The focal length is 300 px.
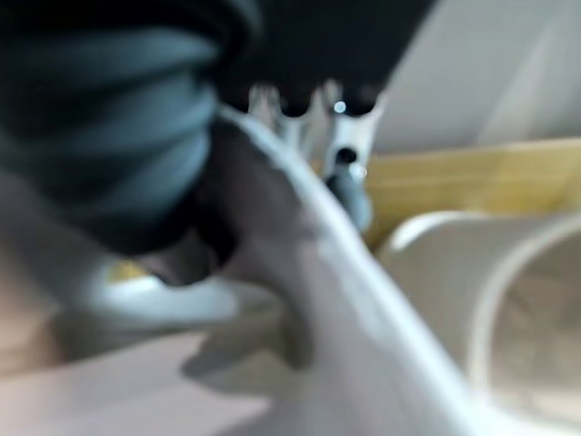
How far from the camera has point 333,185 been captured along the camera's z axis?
0.128m

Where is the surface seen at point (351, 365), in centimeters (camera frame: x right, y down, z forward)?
(1.6, 3.8, 7.9)

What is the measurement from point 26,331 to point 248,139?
0.099 m

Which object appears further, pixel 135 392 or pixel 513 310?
pixel 513 310

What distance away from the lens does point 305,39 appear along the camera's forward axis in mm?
68

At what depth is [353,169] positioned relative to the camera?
0.423 ft

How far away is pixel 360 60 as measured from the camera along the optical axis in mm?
78

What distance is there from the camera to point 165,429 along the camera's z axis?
91mm

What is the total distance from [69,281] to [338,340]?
0.294 feet

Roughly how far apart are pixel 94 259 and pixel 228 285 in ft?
0.149

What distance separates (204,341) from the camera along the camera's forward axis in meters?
0.103

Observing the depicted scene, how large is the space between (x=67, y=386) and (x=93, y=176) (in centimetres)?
8.8

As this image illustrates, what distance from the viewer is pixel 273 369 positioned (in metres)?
0.096

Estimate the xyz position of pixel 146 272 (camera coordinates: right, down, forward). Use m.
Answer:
(-0.040, 0.015, 0.082)

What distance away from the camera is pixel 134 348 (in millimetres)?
102

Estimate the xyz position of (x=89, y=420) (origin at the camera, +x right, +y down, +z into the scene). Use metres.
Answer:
(-0.069, 0.070, 0.098)

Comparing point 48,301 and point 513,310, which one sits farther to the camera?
point 513,310

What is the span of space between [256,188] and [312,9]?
2.05 inches

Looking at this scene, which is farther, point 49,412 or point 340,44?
point 49,412

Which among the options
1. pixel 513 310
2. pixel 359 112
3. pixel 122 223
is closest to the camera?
pixel 122 223

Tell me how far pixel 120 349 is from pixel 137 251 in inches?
2.09

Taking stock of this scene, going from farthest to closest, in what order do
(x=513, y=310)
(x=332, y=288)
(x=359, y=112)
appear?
(x=513, y=310) → (x=359, y=112) → (x=332, y=288)

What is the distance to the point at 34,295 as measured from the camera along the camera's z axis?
0.307 feet
